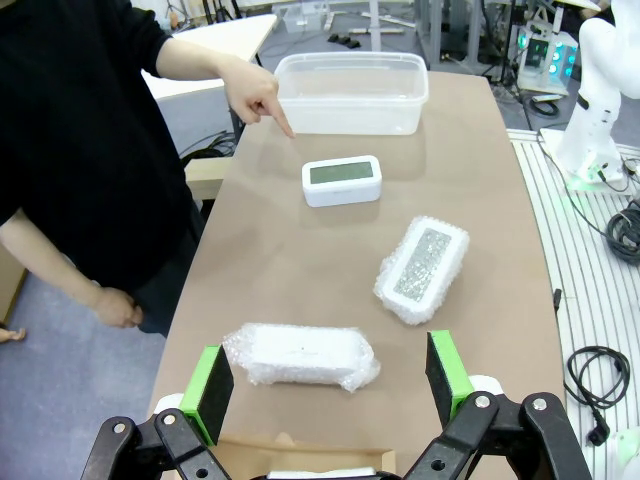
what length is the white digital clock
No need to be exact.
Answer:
13 cm
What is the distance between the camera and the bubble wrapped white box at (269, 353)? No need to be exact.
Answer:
42 cm
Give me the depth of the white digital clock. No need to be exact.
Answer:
61 cm
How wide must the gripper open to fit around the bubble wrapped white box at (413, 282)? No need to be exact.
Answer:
9 cm
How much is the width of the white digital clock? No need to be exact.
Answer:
8 cm
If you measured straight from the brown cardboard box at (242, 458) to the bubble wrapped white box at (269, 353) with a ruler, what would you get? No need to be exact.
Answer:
16 cm
